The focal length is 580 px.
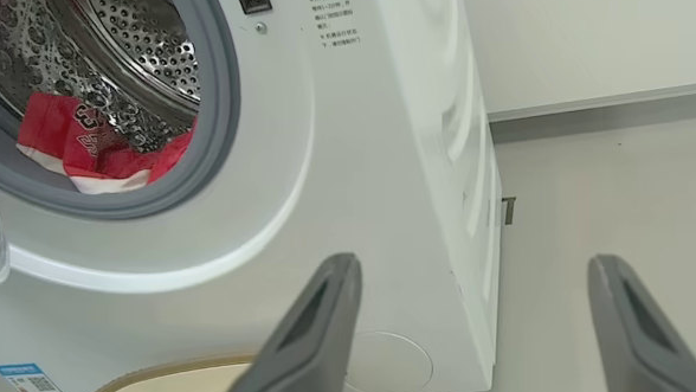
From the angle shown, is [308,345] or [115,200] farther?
[115,200]

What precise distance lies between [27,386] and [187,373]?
195 millimetres

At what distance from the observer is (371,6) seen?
420 millimetres

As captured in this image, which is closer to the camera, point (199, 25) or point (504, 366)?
point (199, 25)

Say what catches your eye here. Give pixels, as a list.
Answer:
- drum [139,25]

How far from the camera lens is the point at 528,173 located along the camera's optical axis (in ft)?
3.336

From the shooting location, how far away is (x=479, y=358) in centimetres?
56.5

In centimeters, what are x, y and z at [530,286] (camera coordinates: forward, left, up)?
(75.2, -24.5, -11.9)

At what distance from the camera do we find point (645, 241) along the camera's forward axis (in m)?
0.748

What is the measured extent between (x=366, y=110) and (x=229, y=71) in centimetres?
11.3

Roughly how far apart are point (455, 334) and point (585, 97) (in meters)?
0.610

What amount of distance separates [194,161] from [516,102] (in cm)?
66.3

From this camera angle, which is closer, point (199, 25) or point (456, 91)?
point (199, 25)

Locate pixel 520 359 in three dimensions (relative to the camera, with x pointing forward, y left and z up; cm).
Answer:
(64.2, -19.8, -18.9)

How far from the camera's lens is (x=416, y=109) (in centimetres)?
46.0

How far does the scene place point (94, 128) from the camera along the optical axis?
63.7cm

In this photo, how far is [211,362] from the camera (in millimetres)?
604

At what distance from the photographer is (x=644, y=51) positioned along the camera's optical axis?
91.5cm
